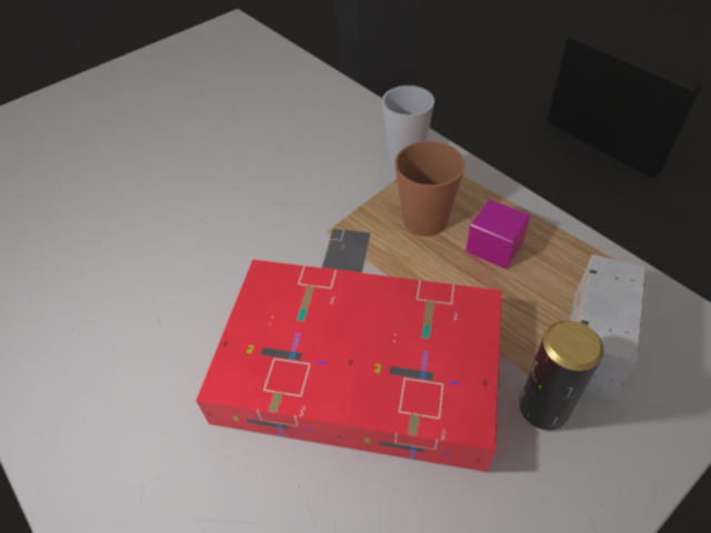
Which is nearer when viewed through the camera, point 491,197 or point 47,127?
point 491,197

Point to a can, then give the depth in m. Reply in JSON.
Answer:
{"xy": [560, 373], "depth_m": 0.518}

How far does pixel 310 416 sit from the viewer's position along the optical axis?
0.565m

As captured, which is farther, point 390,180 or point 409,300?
point 390,180

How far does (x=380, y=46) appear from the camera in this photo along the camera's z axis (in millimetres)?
2294

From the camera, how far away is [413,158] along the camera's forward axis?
76.8 centimetres

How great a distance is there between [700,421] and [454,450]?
27.3cm

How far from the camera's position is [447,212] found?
0.761 metres

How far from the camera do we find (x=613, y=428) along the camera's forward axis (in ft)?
1.986

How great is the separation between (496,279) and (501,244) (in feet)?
0.155

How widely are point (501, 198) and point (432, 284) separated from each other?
0.240m

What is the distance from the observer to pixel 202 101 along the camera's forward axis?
1019 mm

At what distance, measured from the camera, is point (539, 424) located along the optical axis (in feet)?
1.960

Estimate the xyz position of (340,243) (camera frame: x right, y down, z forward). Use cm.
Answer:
(-2.1, -3.1, 78.7)

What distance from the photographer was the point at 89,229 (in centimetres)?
82.6

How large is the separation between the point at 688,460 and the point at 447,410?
0.828 ft

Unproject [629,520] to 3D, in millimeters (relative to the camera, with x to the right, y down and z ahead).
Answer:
(260, 241, 547)

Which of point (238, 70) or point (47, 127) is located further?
point (238, 70)

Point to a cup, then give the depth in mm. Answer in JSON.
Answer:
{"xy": [424, 199], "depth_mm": 723}

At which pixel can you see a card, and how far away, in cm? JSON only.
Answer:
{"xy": [347, 250], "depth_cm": 77.9}
